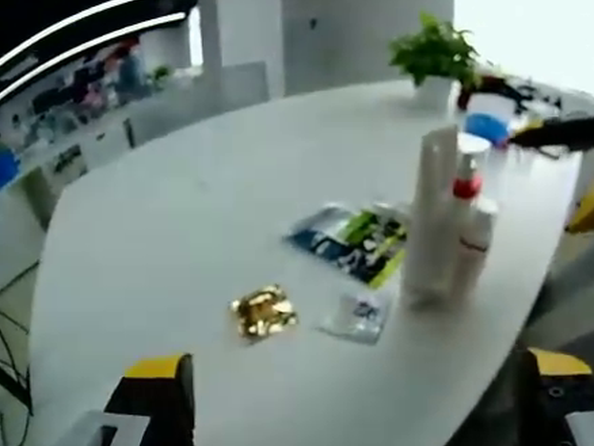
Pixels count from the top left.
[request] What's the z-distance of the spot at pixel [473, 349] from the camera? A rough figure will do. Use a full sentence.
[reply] The distance from the camera to the spot at pixel [473, 349] comes out to 22 cm.
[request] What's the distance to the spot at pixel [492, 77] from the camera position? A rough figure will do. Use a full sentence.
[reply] Looking through the camera, the spot at pixel [492, 77] is about 89 cm away.
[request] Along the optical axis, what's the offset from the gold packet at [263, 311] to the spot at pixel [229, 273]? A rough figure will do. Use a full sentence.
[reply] Subtracting the depth of the gold packet at [263, 311] from that of the spot at pixel [229, 273] gives 6 cm.
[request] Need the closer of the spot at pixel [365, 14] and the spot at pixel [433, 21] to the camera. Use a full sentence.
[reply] When the spot at pixel [365, 14] and the spot at pixel [433, 21] are compared by distance to the camera, the closer is the spot at pixel [433, 21].
